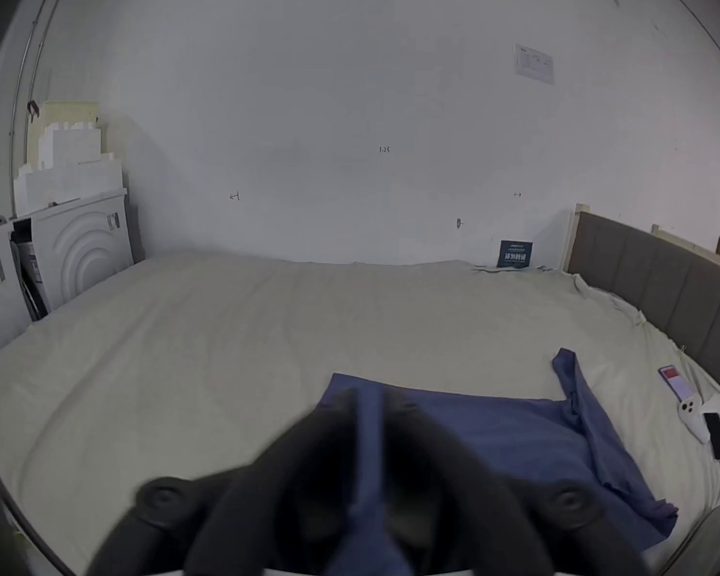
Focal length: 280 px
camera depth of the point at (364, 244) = 45.2 in
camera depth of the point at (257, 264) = 40.9 in
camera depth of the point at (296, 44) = 31.7 in
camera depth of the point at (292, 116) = 37.0 in
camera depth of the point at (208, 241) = 45.9 in
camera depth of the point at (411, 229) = 44.0 in
